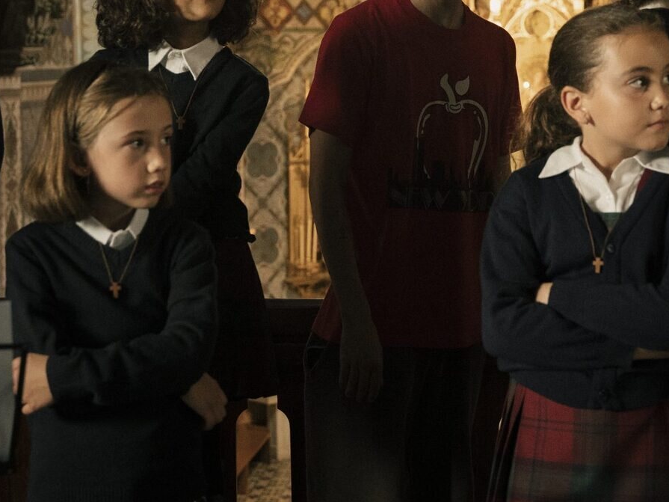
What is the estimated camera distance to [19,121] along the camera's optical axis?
9789 millimetres

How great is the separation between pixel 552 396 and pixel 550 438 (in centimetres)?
8

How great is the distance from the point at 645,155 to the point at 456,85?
0.56 m

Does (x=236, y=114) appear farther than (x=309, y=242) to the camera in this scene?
No

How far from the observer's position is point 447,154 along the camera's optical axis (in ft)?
9.87

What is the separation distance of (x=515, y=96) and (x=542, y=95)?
292 mm

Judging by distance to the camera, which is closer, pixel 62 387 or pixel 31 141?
pixel 62 387

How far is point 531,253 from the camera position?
2.59m

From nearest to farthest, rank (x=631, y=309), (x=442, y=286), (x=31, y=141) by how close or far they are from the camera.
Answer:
(x=631, y=309), (x=442, y=286), (x=31, y=141)

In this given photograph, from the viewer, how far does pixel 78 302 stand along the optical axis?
257 centimetres

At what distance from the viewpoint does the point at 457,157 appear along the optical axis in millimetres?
3014

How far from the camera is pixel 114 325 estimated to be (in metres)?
2.56

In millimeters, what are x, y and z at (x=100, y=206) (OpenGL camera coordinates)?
(-438, 85, -2644)

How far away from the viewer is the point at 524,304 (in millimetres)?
2530

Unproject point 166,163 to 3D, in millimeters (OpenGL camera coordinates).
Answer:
(-309, 162, -2579)

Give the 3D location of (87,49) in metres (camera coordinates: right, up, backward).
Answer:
(-2.05, 1.68, -11.65)

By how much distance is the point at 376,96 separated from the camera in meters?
2.99

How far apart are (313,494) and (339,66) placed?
934 millimetres

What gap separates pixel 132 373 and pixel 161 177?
1.21 feet

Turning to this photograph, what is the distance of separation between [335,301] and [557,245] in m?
0.60

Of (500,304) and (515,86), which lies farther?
(515,86)

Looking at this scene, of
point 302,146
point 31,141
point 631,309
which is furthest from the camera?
point 302,146

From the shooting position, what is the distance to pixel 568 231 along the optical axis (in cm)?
256
